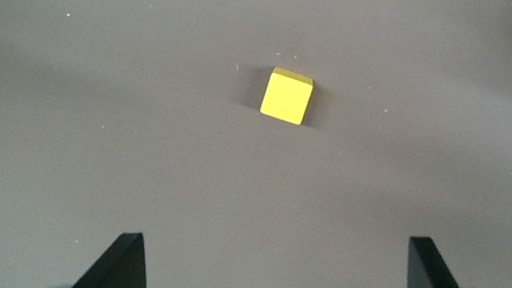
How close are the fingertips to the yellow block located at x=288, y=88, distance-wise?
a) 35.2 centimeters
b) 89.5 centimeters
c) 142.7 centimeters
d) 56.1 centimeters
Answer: a
